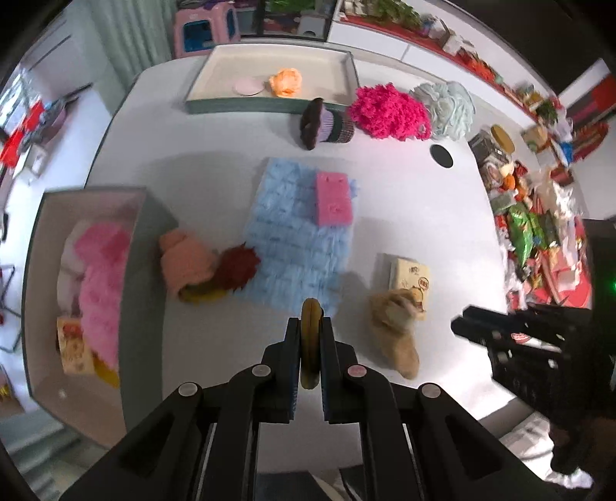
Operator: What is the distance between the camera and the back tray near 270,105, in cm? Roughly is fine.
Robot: I'd estimate 31 cm.
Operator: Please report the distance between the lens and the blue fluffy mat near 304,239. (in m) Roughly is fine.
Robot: 0.29 m.
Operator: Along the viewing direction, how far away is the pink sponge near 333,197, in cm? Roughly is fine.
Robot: About 28 cm.
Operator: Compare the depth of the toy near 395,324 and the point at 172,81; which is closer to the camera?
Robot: Closer: the toy near 395,324
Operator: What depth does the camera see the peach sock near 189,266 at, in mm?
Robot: Somewhere near 219 mm.
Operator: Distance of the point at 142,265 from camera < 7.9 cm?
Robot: no
